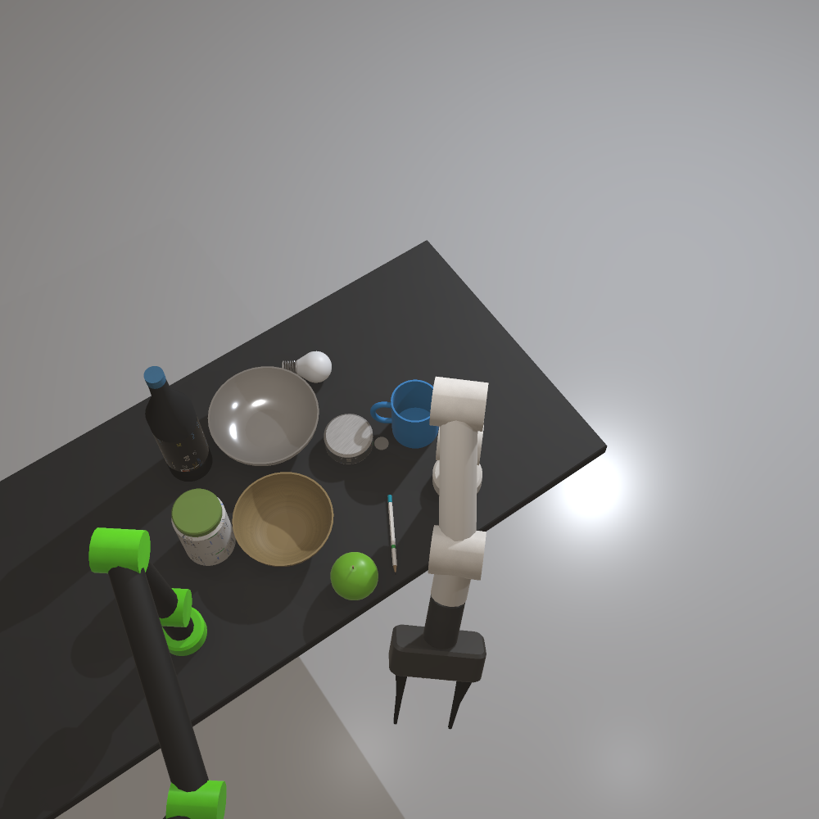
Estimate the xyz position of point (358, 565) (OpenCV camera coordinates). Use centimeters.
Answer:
(-8.1, 24.7, 171.6)

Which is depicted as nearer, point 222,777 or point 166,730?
point 166,730

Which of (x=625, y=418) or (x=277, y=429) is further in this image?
(x=625, y=418)

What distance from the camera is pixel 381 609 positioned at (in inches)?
98.16

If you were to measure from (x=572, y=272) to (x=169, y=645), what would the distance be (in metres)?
1.668

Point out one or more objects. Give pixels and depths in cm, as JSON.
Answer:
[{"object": "jar", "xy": [203, 527], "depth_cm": 167.7}, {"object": "bowl", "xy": [282, 519], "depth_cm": 182.5}]

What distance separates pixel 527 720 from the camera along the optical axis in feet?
7.782

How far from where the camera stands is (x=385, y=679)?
241.7 centimetres

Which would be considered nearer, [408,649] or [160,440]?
[408,649]

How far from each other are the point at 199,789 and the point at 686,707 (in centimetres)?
139.5

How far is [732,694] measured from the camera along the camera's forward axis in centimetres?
239.6

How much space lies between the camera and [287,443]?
1.892 meters

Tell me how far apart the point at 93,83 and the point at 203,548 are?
2.081 meters

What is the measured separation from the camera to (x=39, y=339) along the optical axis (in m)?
2.850

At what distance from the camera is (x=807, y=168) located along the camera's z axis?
10.204 feet

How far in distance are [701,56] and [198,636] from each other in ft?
8.179

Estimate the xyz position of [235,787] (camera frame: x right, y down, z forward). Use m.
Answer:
(-0.371, 0.806, 2.309)

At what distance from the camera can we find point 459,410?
1390 mm
